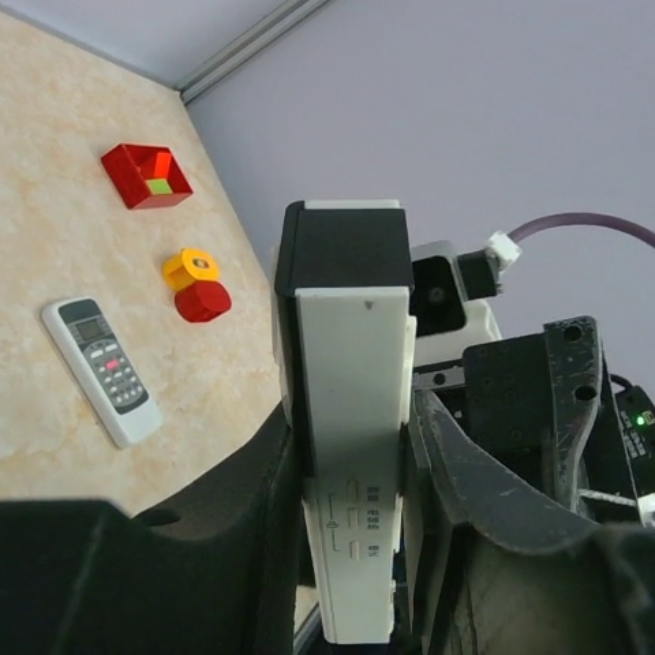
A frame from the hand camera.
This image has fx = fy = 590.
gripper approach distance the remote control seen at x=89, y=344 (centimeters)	22.2
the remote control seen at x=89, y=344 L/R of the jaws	left
